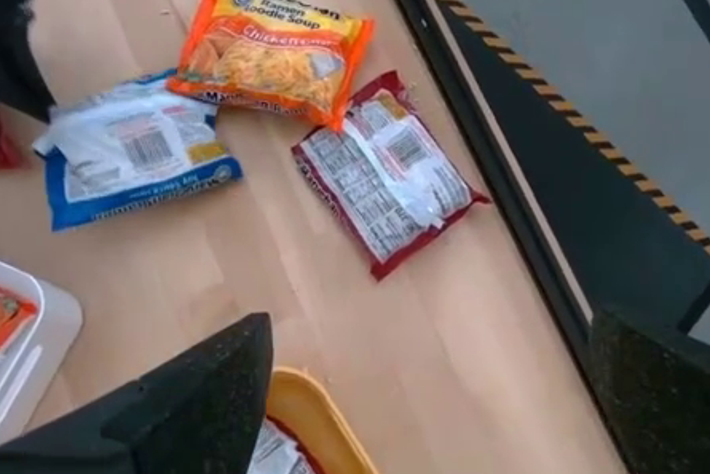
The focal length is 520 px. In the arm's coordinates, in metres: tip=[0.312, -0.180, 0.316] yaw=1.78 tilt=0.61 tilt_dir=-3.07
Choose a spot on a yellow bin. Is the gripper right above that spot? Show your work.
Yellow bin: pixel (302, 406)
Where the gripper would land: (352, 370)
Error right in the image ≈ -0.036 m
Error up in the image ≈ -0.026 m
Image right, in the arm's axes = (cos(yaw), sin(yaw)) = (cos(1.78), sin(1.78)) = (-0.208, 0.978)
Image up, in the arm's axes = (-sin(yaw), cos(yaw)) = (-0.978, -0.208)
Move = error right × image right + error up × image up = -0.036 × (-0.208, 0.978) + (-0.026) × (-0.978, -0.208) = (0.033, -0.030) m
Target = tip + move = (0.312, -0.180) + (0.033, -0.030) = (0.345, -0.210) m
Length of the move = √(0.033² + (-0.030)²) = 0.045 m
Lined up (within 0.02 m)? 0.045 ≥ 0.02, so no
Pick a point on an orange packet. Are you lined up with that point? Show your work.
Orange packet: pixel (273, 50)
Where the gripper would land: (352, 370)
Error right in the image ≈ -0.071 m
Error up in the image ≈ 0.248 m
Image right, in the arm's axes = (cos(yaw), sin(yaw)) = (cos(1.78), sin(1.78)) = (-0.208, 0.978)
Image up, in the arm's axes = (-sin(yaw), cos(yaw)) = (-0.978, -0.208)
Move = error right × image right + error up × image up = -0.071 × (-0.208, 0.978) + 0.248 × (-0.978, -0.208) = (-0.228, -0.121) m
Target = tip + move = (0.312, -0.180) + (-0.228, -0.121) = (0.084, -0.301) m
Length of the move = √((-0.228)² + (-0.121)²) = 0.258 m
Lined up (within 0.02 m)? 0.258 ≥ 0.02, so no
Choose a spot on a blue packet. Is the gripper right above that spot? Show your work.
Blue packet: pixel (131, 150)
Where the gripper would land: (352, 370)
Error right in the image ≈ -0.175 m
Error up in the image ≈ 0.160 m
Image right, in the arm's axes = (cos(yaw), sin(yaw)) = (cos(1.78), sin(1.78)) = (-0.208, 0.978)
Image up, in the arm's axes = (-sin(yaw), cos(yaw)) = (-0.978, -0.208)
Move = error right × image right + error up × image up = -0.175 × (-0.208, 0.978) + 0.160 × (-0.978, -0.208) = (-0.120, -0.204) m
Target = tip + move = (0.312, -0.180) + (-0.120, -0.204) = (0.192, -0.384) m
Length of the move = √((-0.120)² + (-0.204)²) = 0.237 m
Lined up (within 0.02 m)? 0.237 ≥ 0.02, so no
